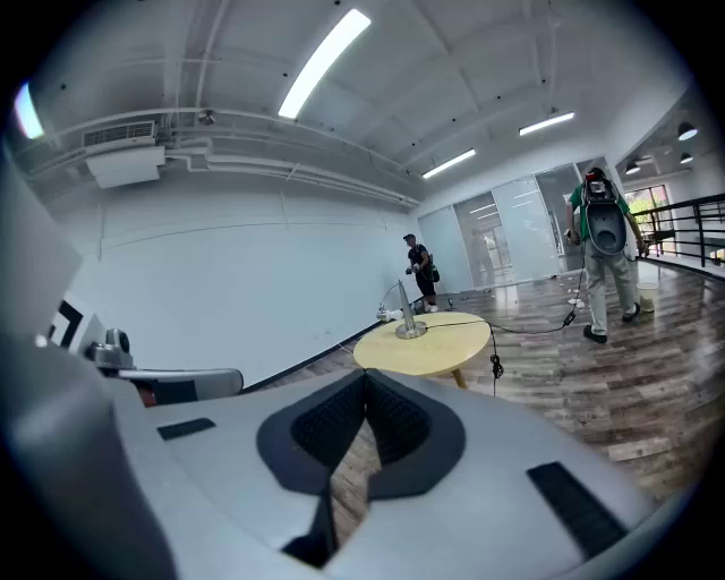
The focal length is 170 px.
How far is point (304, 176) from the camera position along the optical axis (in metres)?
2.319

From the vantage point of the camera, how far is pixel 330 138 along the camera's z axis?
8.543 feet

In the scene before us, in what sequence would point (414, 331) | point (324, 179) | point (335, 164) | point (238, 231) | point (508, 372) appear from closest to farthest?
1. point (414, 331)
2. point (508, 372)
3. point (238, 231)
4. point (324, 179)
5. point (335, 164)

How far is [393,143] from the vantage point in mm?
3165

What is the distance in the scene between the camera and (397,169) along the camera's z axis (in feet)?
12.980

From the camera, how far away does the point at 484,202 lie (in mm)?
3544

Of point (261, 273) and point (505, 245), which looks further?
point (505, 245)

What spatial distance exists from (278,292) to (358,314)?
1478mm

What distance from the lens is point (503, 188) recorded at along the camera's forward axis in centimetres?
310.3

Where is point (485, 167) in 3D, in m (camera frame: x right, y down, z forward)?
(3.027, -2.975, 3.218)

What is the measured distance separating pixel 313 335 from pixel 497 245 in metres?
4.599

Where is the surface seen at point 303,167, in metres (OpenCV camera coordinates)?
(-0.878, -1.724, 2.107)

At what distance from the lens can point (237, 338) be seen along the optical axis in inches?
71.18

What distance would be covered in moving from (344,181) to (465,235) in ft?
10.961

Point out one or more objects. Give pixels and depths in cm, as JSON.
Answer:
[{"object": "lamp", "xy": [407, 314], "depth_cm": 78.2}, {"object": "table", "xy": [436, 346], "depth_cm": 59.4}]

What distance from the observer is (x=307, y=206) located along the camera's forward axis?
9.189ft

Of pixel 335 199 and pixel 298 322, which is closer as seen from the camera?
pixel 298 322

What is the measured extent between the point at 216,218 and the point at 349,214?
2.416m
